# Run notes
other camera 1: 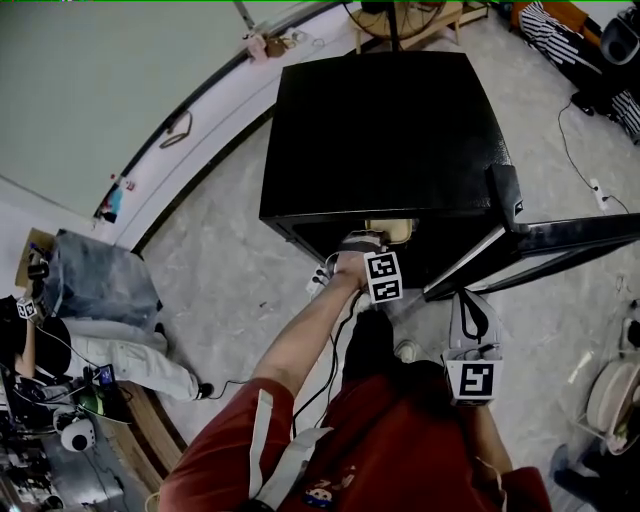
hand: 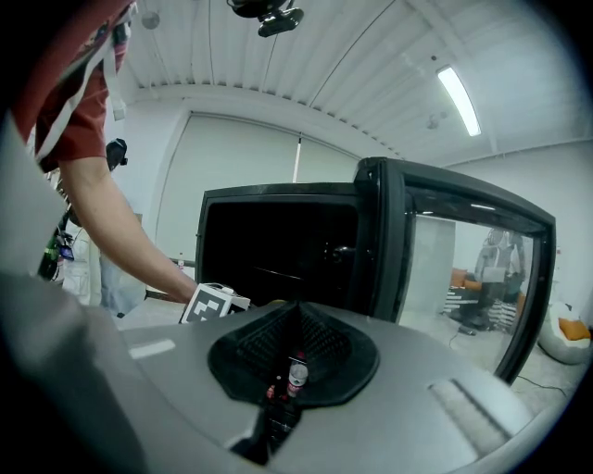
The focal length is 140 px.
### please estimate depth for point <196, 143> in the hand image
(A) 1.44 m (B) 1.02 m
A

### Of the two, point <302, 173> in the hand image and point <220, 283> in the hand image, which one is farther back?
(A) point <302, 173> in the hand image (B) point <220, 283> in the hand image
A

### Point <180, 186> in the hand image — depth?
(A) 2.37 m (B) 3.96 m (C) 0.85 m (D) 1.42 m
D

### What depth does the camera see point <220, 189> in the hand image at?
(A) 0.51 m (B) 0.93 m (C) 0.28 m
C

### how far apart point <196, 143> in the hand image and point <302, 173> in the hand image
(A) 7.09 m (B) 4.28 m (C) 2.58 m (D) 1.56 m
D

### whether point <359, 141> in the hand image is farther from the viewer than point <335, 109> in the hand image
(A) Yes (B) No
A

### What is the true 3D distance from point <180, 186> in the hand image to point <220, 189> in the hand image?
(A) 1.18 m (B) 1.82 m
B

